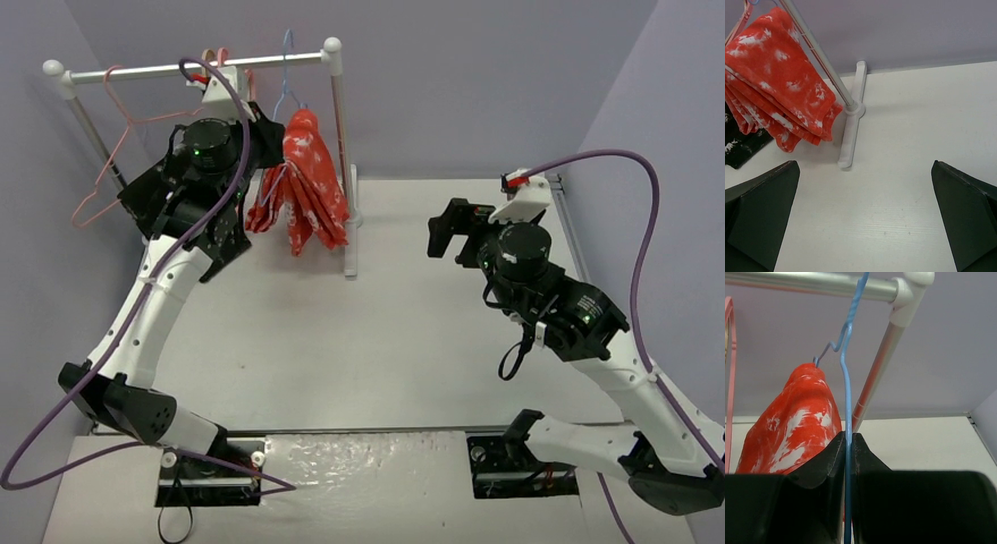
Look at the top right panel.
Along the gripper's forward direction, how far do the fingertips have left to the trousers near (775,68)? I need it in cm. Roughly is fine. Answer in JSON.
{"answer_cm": 30}

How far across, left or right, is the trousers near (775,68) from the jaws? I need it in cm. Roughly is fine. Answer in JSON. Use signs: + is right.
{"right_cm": -17}

